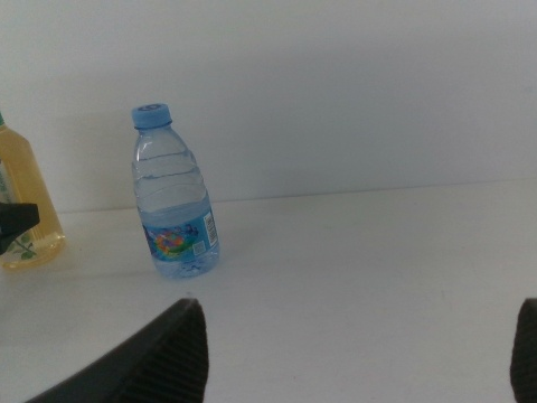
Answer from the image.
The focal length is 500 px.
Input: The distance from the gripper fingertips to the bottle at (x=170, y=189) is what?
1. 878 mm
2. 584 mm
3. 388 mm
Output: 3
